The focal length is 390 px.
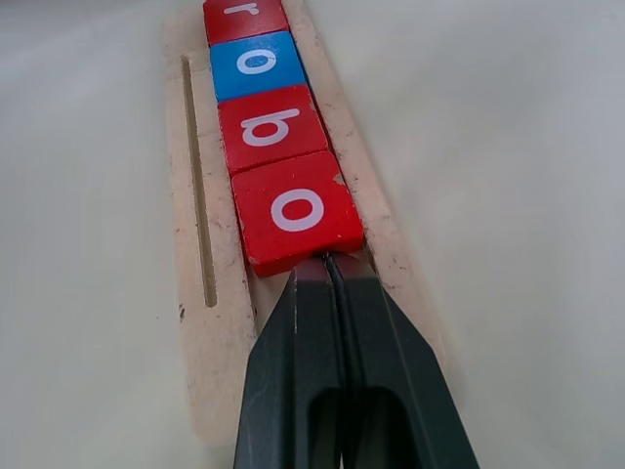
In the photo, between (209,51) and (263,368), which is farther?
(209,51)

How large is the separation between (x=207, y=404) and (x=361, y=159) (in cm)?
8.3

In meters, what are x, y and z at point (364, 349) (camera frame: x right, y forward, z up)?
(0.009, 0.061, -0.018)

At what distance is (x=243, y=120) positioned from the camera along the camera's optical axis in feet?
0.404

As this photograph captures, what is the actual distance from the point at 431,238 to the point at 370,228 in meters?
0.025

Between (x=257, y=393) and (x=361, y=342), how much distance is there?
0.71 inches

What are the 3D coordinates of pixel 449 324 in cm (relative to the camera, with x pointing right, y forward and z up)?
(4.0, 10.8, -2.6)

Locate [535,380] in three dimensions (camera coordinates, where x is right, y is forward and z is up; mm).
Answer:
(59, 98, -38)

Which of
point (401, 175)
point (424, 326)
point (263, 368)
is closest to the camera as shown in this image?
point (263, 368)

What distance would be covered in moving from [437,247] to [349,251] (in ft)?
0.114

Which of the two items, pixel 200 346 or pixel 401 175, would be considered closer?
pixel 200 346

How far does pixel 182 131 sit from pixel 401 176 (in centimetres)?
8.0

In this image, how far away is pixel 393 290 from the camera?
0.100 meters

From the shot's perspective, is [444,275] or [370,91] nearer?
[444,275]

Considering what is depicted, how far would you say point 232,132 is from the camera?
12.1 centimetres

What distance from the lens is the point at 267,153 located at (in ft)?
0.374

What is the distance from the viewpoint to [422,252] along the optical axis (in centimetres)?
12.0

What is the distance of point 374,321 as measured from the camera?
6.6cm

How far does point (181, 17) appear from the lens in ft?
0.575

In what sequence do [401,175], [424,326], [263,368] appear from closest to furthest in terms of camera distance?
[263,368]
[424,326]
[401,175]

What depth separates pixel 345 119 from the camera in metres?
0.133

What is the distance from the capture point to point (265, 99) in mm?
127

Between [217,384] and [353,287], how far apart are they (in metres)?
0.042
